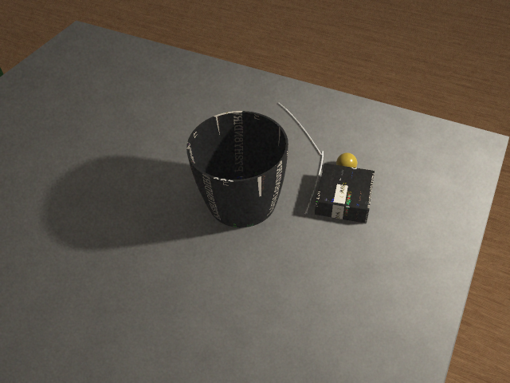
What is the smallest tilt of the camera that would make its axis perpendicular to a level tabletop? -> 41°
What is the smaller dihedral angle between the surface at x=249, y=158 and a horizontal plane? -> 79°
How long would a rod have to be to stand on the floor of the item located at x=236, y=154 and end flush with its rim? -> 14.3 cm
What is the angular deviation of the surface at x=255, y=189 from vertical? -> 4°
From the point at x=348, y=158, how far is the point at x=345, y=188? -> 7.6 cm
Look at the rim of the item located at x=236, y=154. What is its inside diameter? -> 16.1 cm
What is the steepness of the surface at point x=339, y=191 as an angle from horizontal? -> 0°
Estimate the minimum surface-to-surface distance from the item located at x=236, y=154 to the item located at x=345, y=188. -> 6.4 cm
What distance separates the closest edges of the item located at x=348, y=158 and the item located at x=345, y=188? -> 0.5 cm
